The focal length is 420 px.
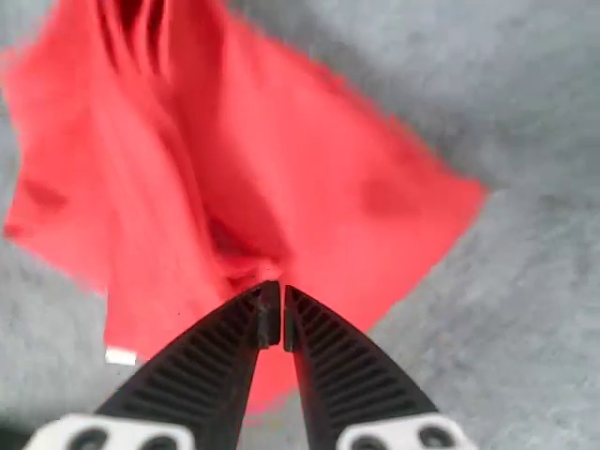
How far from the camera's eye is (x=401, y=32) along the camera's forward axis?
155mm

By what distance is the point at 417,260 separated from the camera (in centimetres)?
19.1

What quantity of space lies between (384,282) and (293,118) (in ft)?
0.282

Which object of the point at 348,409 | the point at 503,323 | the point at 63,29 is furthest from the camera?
the point at 503,323

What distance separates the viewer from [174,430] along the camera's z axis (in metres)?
0.073

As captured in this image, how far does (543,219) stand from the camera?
18.6cm

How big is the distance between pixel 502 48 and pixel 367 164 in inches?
2.54

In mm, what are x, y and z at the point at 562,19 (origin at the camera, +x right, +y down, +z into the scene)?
(91, -74, 151)

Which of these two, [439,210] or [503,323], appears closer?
[439,210]

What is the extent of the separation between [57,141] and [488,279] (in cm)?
20.1

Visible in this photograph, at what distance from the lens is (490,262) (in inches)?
7.76

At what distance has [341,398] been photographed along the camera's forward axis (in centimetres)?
8.7

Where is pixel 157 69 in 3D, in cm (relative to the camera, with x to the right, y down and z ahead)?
(-5.8, -5.9, 16.1)

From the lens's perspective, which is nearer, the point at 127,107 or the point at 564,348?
the point at 127,107

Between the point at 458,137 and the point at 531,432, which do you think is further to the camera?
the point at 531,432

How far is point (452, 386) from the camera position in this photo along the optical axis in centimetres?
23.6

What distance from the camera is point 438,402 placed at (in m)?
0.243

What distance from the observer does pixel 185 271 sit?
197 millimetres

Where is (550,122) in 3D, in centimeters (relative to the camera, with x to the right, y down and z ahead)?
(9.5, -4.1, 16.7)

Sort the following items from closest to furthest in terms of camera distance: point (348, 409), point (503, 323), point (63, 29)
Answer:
point (348, 409)
point (63, 29)
point (503, 323)

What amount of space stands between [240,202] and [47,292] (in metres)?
0.116

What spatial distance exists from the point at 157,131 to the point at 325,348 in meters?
0.114

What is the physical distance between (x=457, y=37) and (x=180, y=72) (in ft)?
0.340
